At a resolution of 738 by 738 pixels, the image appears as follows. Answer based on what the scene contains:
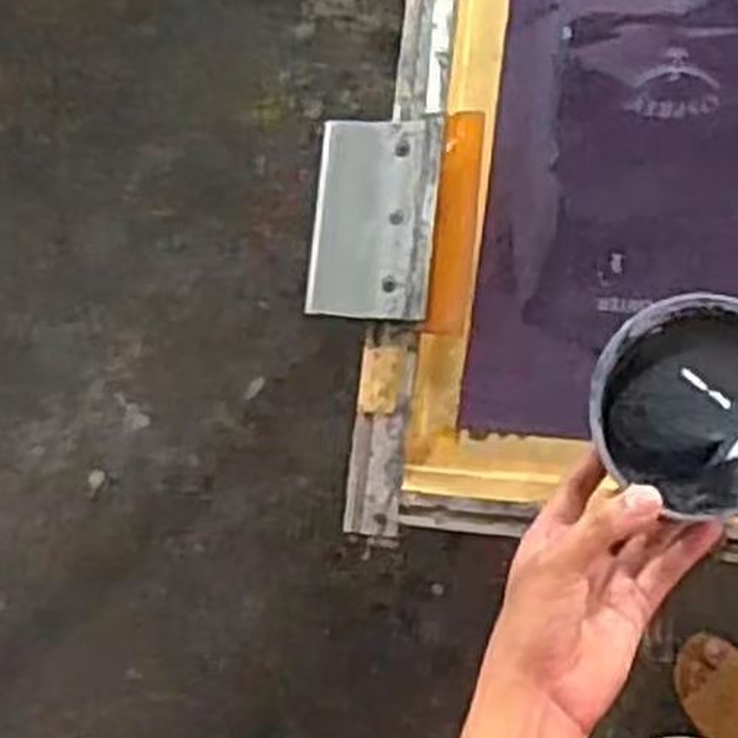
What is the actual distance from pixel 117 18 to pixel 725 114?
1.206m

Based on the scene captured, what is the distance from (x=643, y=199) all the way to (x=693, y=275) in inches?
2.48

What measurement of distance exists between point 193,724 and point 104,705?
0.395 feet

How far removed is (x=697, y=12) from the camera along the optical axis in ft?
2.366

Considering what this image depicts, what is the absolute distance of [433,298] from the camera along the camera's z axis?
0.749 metres

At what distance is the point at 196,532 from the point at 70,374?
0.269m

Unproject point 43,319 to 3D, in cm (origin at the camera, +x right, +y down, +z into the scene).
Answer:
(-41.7, -6.7, 155.1)

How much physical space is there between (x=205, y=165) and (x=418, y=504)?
38.67 inches

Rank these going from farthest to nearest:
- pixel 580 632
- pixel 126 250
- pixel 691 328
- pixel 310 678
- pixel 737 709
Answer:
pixel 126 250 > pixel 310 678 > pixel 737 709 > pixel 691 328 > pixel 580 632

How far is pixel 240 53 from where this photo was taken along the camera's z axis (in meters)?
1.616

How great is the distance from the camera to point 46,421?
5.114ft

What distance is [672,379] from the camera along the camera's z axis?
23.47 inches

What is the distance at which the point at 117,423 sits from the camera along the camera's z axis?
153.5 centimetres

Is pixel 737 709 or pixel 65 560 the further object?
pixel 65 560

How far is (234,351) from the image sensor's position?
1.549 metres

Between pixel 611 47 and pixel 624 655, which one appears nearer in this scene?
pixel 624 655

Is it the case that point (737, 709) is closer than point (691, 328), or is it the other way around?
point (691, 328)

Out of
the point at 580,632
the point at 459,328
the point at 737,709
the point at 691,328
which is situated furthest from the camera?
the point at 737,709

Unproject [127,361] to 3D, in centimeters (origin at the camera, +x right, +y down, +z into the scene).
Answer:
(-31.2, -1.2, 155.8)

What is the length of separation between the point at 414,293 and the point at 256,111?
91.5 cm

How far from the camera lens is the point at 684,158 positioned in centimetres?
72.3

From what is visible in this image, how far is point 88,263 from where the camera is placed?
1641 mm

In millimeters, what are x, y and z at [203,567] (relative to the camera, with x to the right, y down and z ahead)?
(-203, 252, 1486)
